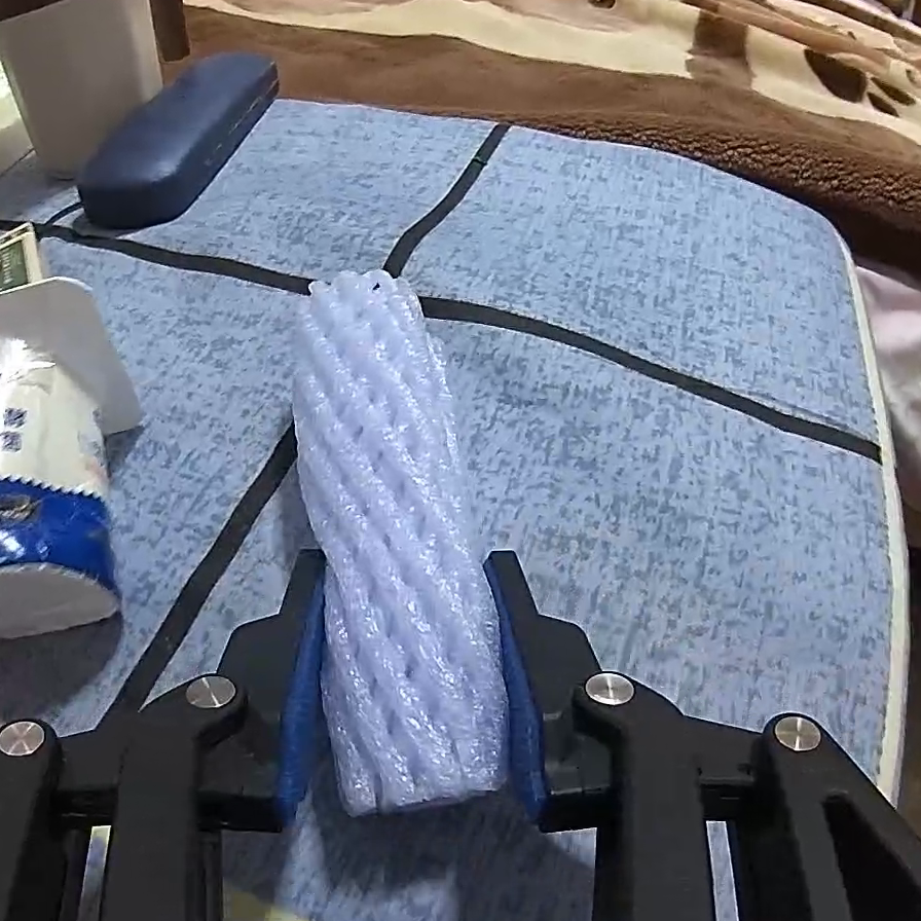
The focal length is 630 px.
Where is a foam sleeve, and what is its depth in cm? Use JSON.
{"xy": [393, 546], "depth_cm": 10.6}
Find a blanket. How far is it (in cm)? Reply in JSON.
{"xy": [619, 32], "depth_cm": 54.7}
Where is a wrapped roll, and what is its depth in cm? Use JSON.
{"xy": [2, 494], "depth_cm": 10.0}
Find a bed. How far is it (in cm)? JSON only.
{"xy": [722, 108], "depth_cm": 38.3}
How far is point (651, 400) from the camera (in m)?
0.158
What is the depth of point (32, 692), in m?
0.115
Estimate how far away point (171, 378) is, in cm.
17.5
